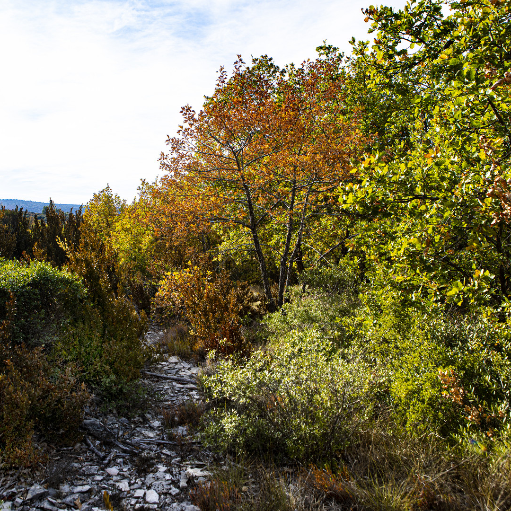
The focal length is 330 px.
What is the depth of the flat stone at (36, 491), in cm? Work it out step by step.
Opposite edges: (27, 492), (48, 492)
True size ≈ 17.1 cm
Apparent size = 48 - 27 = 21 px
Distance = focal length · true size / apparent size = 330 · 17.1 / 21 = 268.7 cm
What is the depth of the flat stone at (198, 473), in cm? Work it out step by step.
Opposite edges: (185, 472), (211, 473)
True size ≈ 24.8 cm
Apparent size = √((211 - 185)² + (473 - 472)²) = 26 px
Distance = focal length · true size / apparent size = 330 · 24.8 / 26 = 314.8 cm
